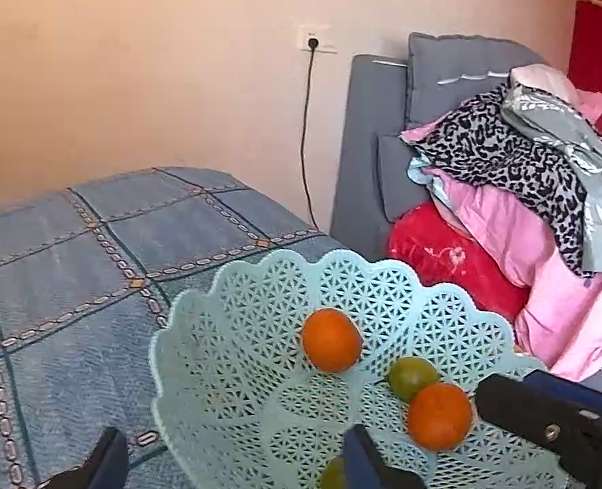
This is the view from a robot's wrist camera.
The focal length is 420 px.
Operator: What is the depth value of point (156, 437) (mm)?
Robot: About 200 mm
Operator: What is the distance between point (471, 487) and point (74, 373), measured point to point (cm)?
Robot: About 24.4 cm
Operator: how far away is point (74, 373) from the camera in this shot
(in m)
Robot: About 0.228 m
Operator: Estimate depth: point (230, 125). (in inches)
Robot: About 51.6 in
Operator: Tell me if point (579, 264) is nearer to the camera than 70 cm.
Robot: No
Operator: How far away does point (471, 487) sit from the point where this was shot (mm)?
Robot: About 175 mm
